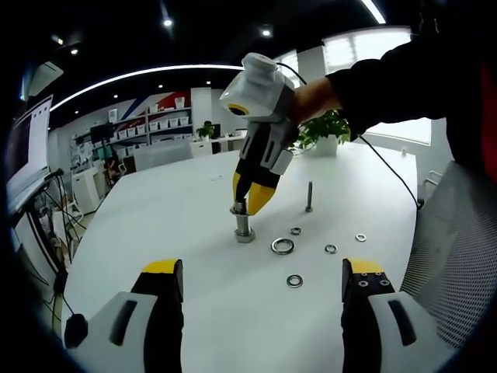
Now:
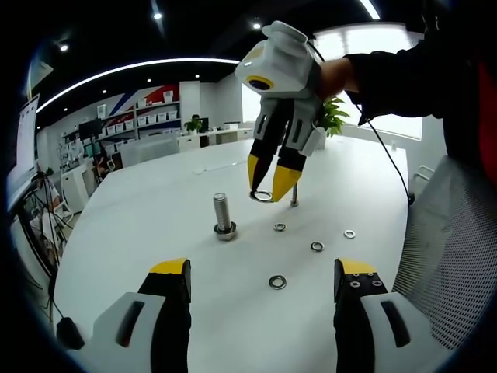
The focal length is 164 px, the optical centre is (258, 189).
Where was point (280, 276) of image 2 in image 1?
[297, 275]
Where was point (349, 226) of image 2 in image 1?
[361, 230]
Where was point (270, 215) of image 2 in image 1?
[287, 220]
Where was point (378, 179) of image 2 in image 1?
[388, 186]
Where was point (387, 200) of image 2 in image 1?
[396, 206]
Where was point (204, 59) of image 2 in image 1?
[215, 66]
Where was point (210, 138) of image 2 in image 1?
[222, 145]
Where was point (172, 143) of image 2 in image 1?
[184, 149]
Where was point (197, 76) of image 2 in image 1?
[208, 83]
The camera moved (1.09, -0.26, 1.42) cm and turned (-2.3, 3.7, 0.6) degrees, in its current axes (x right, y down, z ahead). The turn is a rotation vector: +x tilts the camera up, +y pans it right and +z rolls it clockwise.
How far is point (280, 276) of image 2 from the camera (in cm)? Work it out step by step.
Match in image 1: (297, 275)
Lens distortion: too large to triangulate
Estimated depth ≈ 16.9 cm
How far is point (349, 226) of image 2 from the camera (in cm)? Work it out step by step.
Match in image 1: (361, 230)
Lens distortion: too large to triangulate
Estimated depth ≈ 24.3 cm
